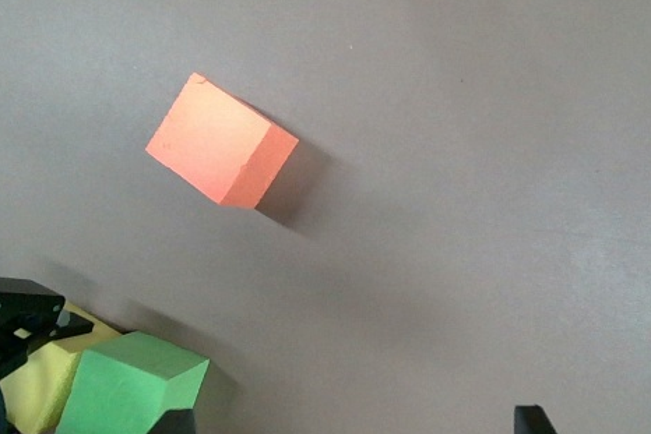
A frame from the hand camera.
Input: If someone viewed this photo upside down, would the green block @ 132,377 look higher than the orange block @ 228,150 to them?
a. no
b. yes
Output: b
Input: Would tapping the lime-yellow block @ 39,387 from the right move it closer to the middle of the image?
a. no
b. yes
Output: a
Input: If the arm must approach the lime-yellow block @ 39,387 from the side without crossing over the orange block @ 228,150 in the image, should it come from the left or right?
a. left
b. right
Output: a
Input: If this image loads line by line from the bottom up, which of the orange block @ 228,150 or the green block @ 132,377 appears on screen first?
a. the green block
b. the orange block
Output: a
